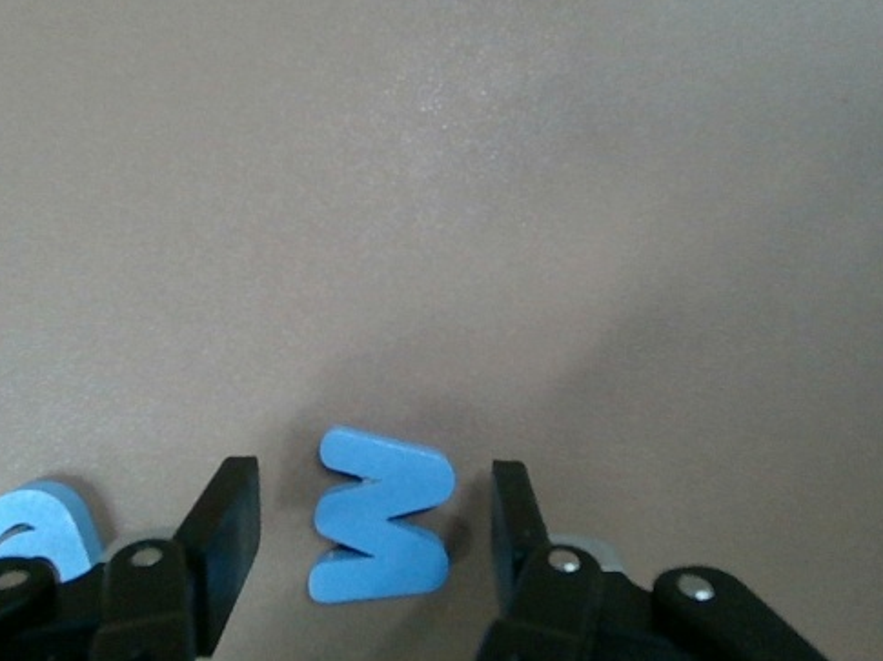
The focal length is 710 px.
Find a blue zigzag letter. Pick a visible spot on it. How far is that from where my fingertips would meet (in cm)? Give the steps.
Where the fingertips would meet: pixel (372, 516), depth ≈ 16.4 cm
Blue zigzag letter: pixel (381, 516), depth ≈ 16.0 cm
Ahead = object depth - fingertip depth = 16.0 - 16.4 = -0.4 cm
Right of the fingertips ≈ 0.2 cm
Down from the fingertips ≈ -0.2 cm
Straight-line distance = √(ahead² + right² + down²) = √((-0.4)² + 0.2² + (-0.2)²) = 0.5 cm
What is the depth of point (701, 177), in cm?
17.3
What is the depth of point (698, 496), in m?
0.167
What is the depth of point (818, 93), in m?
0.176
